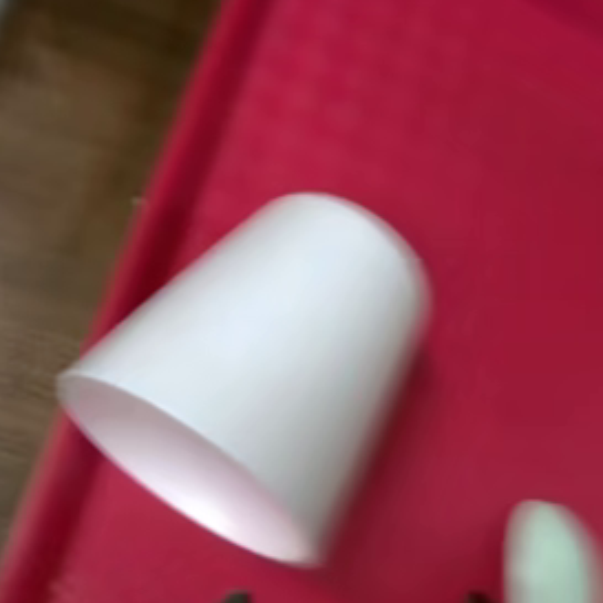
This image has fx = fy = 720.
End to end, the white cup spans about 96 millimetres.
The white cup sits 157 millimetres from the camera.
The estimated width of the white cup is 66 millimetres.
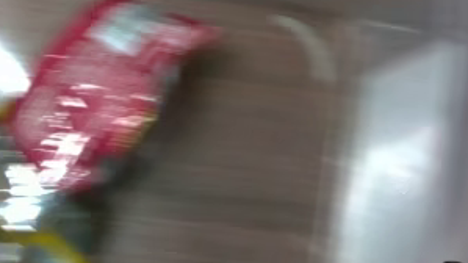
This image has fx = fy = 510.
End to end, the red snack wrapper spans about 82 millimetres.
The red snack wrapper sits 206 millimetres from the camera.
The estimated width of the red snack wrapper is 53 millimetres.
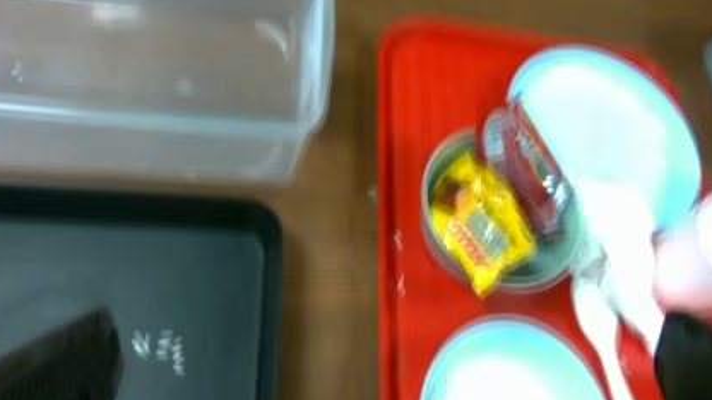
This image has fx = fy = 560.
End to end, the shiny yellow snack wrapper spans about 81 millimetres.
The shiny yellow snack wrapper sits 365 millimetres from the camera.
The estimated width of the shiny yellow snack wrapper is 58 millimetres.
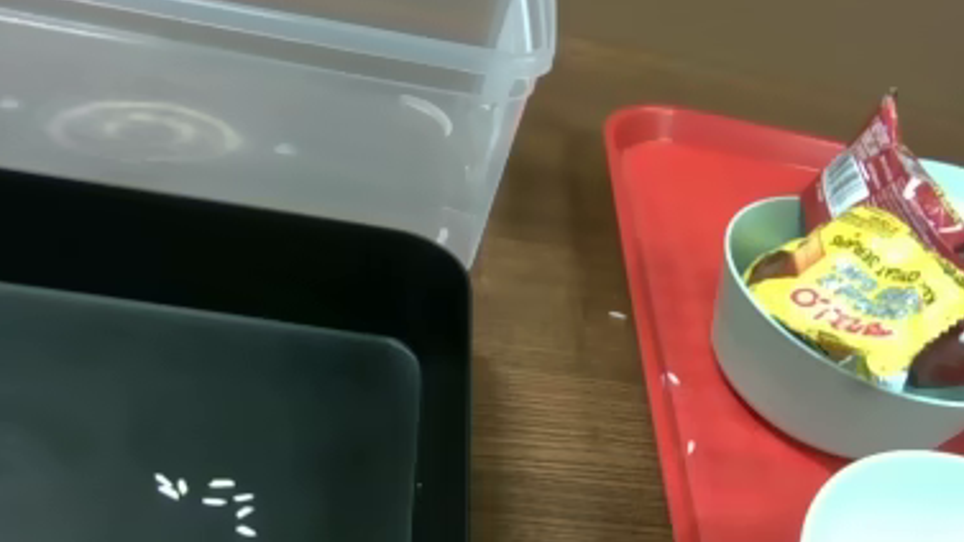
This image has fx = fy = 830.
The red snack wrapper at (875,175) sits 310 millimetres from the camera.
